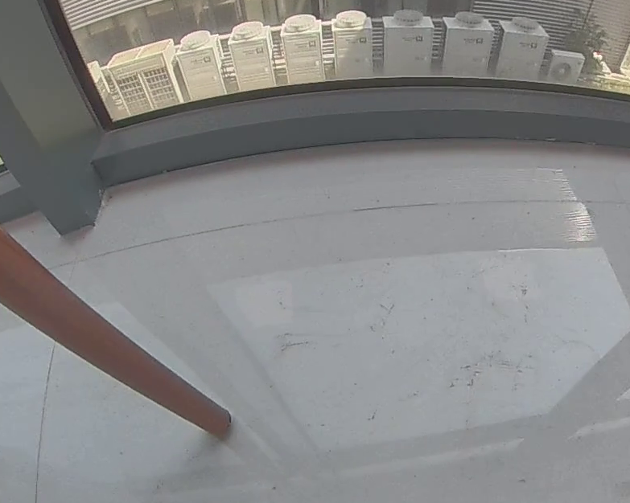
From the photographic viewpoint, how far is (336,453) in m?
0.366

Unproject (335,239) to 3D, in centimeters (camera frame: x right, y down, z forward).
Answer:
(2.4, -1.6, 53.8)

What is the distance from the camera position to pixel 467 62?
0.645 meters

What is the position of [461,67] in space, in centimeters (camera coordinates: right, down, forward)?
(20.8, -30.2, 65.1)

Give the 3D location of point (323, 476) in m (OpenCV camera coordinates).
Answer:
(-0.001, 0.202, 0.354)

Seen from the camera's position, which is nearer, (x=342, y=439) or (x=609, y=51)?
(x=342, y=439)

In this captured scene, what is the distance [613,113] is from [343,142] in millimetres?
433

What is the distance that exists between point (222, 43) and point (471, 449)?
64.1cm

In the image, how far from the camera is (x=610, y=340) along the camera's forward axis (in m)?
0.386

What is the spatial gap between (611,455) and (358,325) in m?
0.303

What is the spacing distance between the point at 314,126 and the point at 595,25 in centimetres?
45.3

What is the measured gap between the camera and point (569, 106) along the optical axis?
60.1 cm

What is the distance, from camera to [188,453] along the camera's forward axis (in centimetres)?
39.6

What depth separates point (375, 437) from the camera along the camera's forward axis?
368 mm

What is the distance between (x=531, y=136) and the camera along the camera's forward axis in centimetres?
61.6

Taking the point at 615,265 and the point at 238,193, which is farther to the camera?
the point at 238,193

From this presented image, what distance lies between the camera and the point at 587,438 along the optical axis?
32.1 centimetres

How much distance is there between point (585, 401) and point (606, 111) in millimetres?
504

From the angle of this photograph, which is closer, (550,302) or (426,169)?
(550,302)

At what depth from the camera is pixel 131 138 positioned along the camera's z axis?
681mm

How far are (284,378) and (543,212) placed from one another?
394mm
